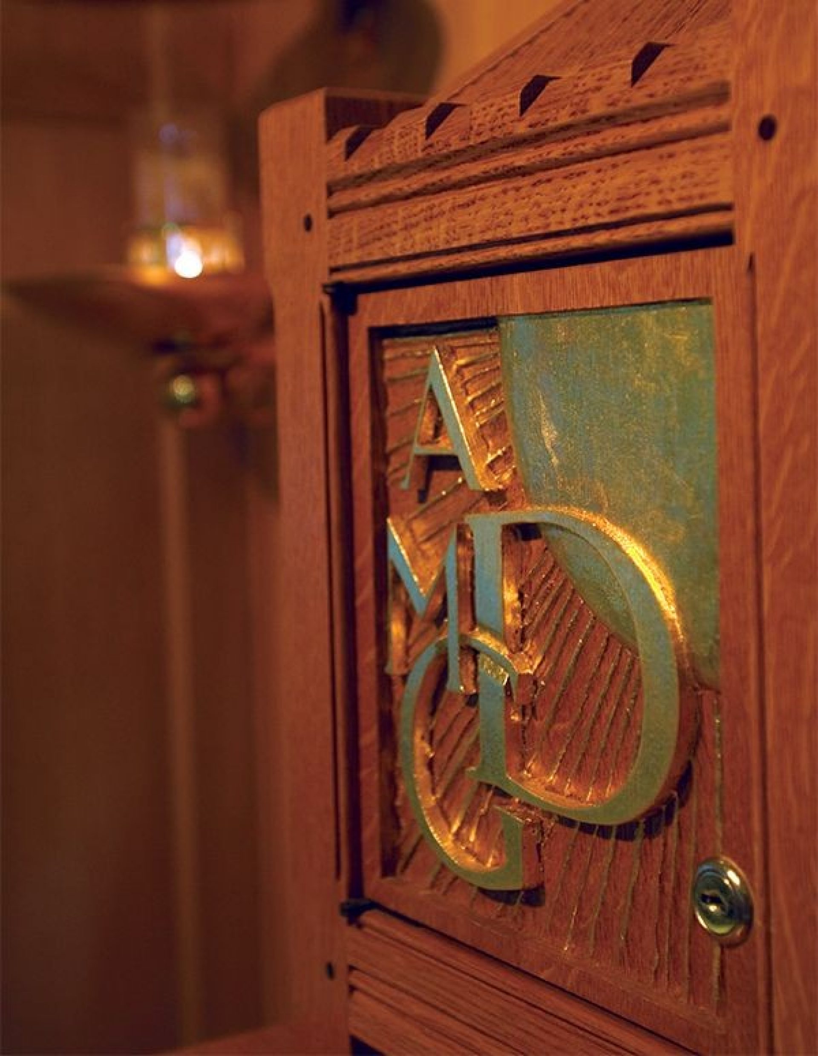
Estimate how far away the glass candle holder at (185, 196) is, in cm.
142.1
